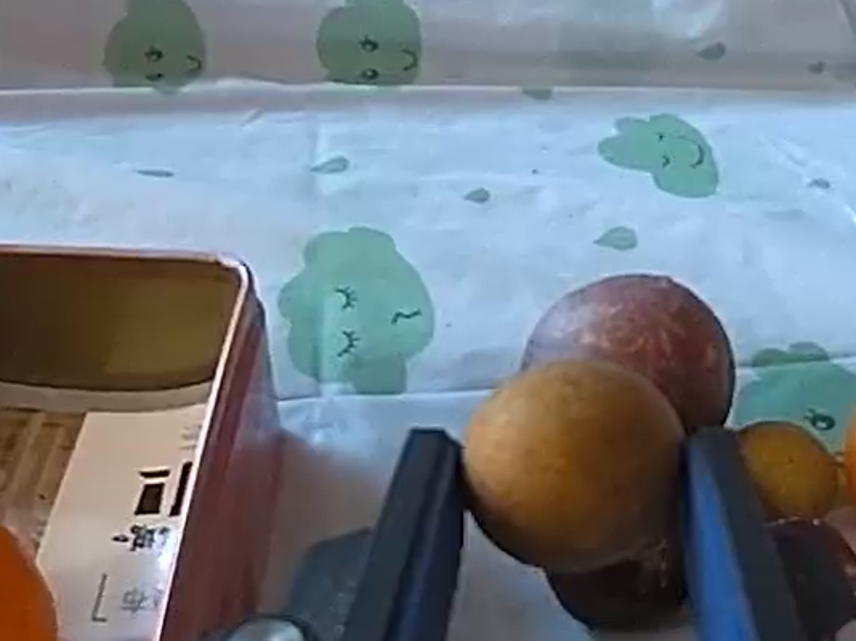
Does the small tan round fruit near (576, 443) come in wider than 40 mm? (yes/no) no
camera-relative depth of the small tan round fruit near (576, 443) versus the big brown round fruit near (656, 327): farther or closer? closer
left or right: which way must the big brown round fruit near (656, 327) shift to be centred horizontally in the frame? left
